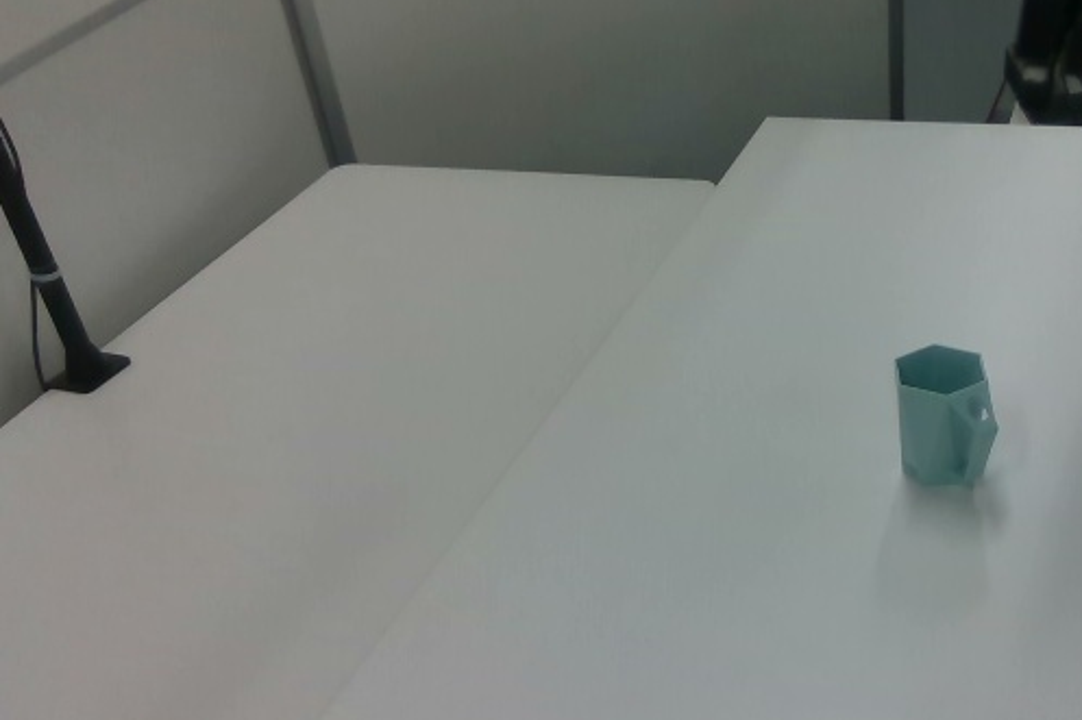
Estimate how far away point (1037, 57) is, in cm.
100.8
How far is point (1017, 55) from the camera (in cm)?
101.5
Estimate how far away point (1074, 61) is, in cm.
111.3
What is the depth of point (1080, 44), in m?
1.10
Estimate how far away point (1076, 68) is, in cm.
111.5
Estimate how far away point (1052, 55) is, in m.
1.02
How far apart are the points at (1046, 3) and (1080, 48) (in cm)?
13.1
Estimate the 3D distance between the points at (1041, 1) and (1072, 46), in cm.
13.1
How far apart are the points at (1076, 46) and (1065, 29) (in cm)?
9.5
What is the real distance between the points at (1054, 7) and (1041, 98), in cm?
7.7
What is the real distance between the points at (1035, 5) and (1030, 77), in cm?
6.0
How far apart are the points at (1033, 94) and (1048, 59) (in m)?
0.04
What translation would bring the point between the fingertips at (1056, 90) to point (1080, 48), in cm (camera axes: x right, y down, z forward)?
2.4, -3.9, 1.6
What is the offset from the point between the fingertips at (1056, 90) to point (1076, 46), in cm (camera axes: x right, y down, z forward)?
2.1, -4.1, 1.7
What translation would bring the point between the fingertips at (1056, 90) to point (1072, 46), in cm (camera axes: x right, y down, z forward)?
1.8, -4.2, 1.9
